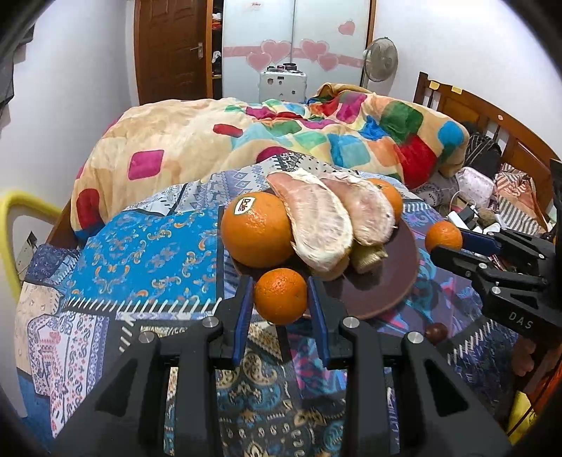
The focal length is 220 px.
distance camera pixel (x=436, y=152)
47.7 centimeters
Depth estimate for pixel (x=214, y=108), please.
69.7 centimeters
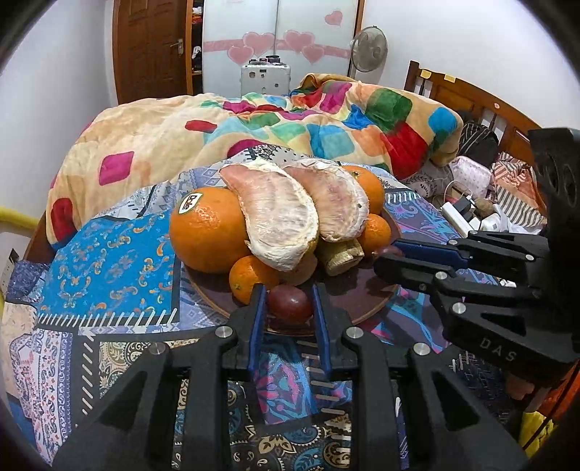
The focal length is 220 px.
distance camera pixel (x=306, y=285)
16.4 centimeters
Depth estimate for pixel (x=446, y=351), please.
12.6 centimeters
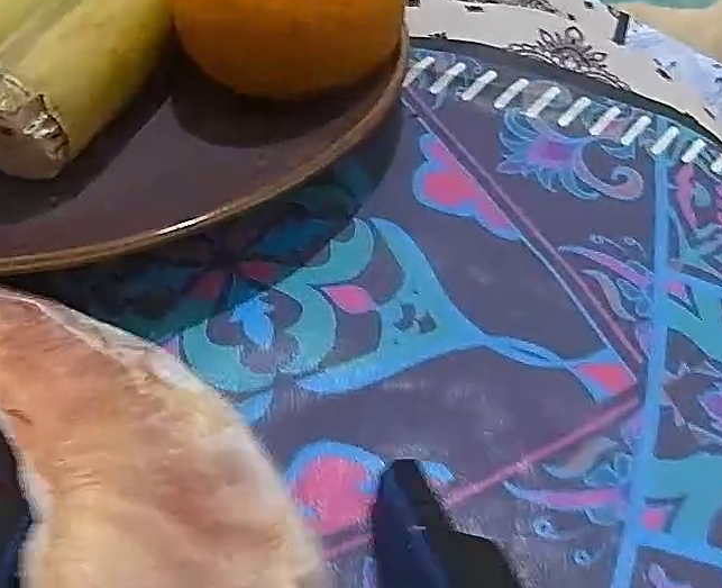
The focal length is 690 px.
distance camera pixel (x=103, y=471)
9.6 centimeters
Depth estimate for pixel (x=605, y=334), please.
15.3 centimeters
